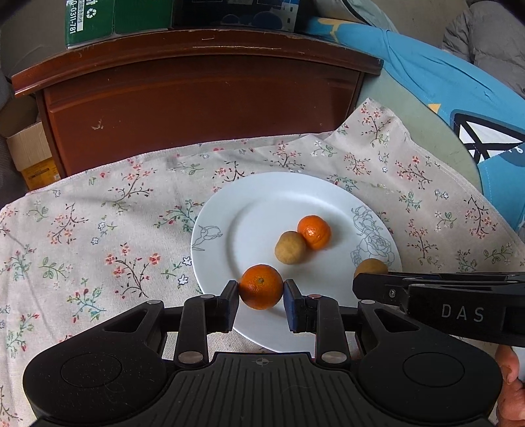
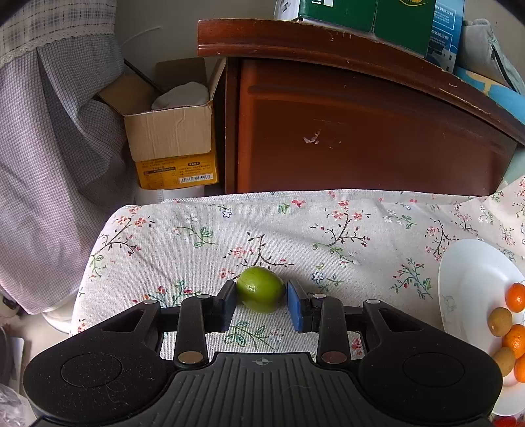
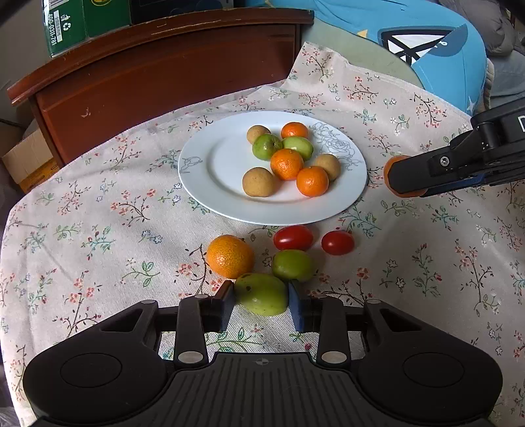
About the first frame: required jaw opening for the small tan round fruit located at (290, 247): 3 centimetres.
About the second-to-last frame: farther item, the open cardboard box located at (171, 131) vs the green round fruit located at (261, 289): The open cardboard box.
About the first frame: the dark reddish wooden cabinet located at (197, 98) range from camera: 25 centimetres.
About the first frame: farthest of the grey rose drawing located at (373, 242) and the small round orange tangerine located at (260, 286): The grey rose drawing.
